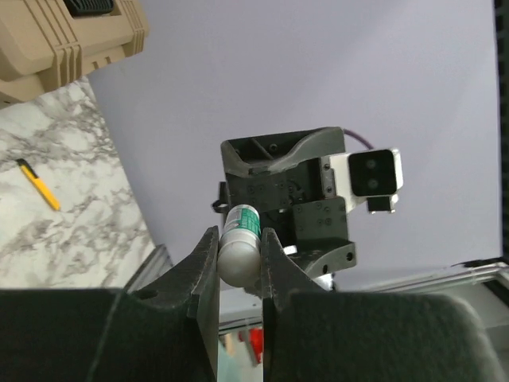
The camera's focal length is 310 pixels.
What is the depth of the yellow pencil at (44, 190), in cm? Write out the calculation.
Physical span ~ 10.5 cm
Edge pixels: (18, 159), (59, 209)
Span in pixels = sqrt((59 - 18)**2 + (209 - 159)**2) = 65 px
Distance from the camera = focal length * physical span / span in pixels = 310 * 10.5 / 65 = 50.1 cm
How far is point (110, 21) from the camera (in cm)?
46.5
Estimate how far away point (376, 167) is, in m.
0.28
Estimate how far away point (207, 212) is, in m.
0.89
